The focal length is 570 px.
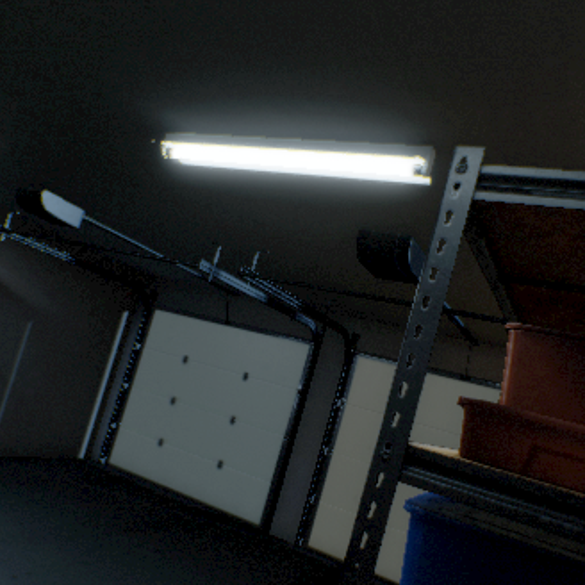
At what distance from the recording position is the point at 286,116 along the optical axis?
2.12 metres

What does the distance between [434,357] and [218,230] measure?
8.84ft

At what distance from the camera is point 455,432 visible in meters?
5.29

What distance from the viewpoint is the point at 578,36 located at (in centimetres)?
131

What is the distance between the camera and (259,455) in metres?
6.16

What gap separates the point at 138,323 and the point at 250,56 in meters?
6.10

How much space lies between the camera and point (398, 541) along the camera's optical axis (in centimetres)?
524

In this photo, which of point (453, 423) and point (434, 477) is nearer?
point (434, 477)

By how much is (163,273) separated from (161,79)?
5.06m

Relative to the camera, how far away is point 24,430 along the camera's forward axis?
640 centimetres

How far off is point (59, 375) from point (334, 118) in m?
5.70

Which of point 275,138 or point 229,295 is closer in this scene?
point 275,138

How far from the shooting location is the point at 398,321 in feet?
18.4

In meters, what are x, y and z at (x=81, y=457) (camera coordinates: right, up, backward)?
(-2.64, -2.11, -7.14)

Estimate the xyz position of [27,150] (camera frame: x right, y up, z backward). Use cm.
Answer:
(-155, 81, -353)

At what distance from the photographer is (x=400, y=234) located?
299cm

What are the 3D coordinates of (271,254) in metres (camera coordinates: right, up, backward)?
(-0.14, 0.26, -4.31)

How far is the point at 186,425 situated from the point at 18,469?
5.88ft

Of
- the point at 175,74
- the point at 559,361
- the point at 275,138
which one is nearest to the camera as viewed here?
the point at 559,361

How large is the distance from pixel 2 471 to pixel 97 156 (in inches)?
153

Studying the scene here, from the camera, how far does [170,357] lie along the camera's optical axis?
7.09 meters

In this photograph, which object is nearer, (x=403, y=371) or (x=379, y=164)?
(x=403, y=371)

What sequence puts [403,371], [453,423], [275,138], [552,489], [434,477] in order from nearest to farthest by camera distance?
[552,489], [434,477], [403,371], [275,138], [453,423]
